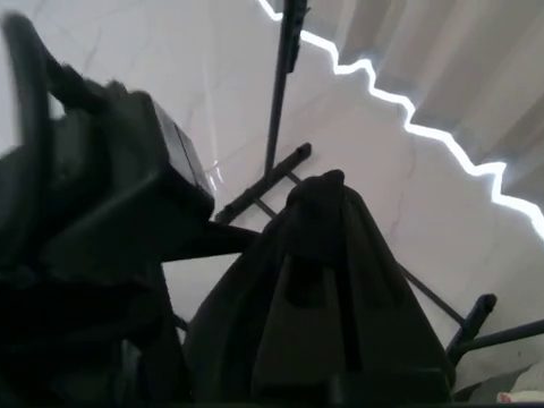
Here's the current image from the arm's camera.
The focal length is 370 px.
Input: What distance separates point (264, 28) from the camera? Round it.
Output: The camera is separated from point (264, 28) by 143cm.
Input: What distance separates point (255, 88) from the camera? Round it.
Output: The camera is separated from point (255, 88) by 132cm.
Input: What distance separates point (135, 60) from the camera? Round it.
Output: The camera is separated from point (135, 60) by 134cm.
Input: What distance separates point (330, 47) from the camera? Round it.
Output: The camera is separated from point (330, 47) by 136cm.
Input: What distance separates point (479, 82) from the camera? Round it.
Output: The camera is separated from point (479, 82) by 100cm.
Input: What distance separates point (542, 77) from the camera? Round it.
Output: The camera is separated from point (542, 77) by 82cm.
